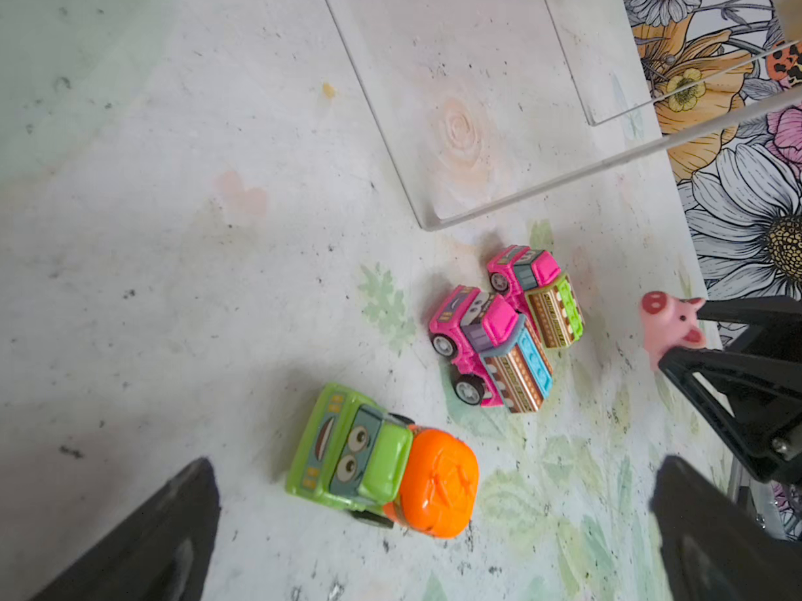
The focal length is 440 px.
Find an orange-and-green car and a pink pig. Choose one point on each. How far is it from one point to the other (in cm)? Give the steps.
Orange-and-green car: pixel (382, 469), depth: about 11.9 cm
Pink pig: pixel (671, 321), depth: about 23.0 cm
Difference across the image: about 13.8 cm
Depth difference = 23.0 - 11.9 = 11.1 cm
Distance = sqrt(difference across the image^2 + depth difference^2) = sqrt(13.8^2 + 11.1^2) = 17.7 cm
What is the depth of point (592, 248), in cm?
35.4
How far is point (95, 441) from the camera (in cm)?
9.8
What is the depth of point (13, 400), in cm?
9.0
